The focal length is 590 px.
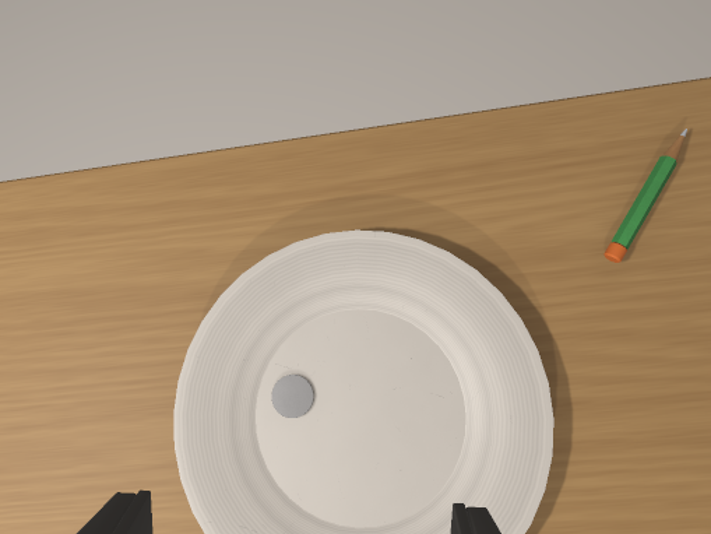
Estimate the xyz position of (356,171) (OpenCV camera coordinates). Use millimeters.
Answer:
(1, -62, 381)

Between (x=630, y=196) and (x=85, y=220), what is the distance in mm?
353

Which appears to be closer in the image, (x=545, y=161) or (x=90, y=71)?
(x=545, y=161)

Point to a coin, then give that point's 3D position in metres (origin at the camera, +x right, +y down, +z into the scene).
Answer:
(292,396), at (-0.038, 0.078, 0.355)

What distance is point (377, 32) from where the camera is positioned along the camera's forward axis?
3.765 feet

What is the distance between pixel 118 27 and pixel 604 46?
97.0 centimetres

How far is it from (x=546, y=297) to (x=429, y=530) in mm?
151

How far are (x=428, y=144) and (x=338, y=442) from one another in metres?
0.19

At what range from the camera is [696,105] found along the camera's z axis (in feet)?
1.18

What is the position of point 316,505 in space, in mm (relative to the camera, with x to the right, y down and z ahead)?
(-23, 140, 344)

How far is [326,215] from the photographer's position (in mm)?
378

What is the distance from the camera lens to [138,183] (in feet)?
1.31

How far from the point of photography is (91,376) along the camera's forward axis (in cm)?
38.0

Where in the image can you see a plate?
(383, 401)

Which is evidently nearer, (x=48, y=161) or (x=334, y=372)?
(x=334, y=372)

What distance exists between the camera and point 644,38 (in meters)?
1.08

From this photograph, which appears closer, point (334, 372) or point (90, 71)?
point (334, 372)

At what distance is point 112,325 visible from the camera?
1.259 ft

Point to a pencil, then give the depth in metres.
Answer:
(644,201), 0.344 metres

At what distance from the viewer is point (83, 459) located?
371 millimetres
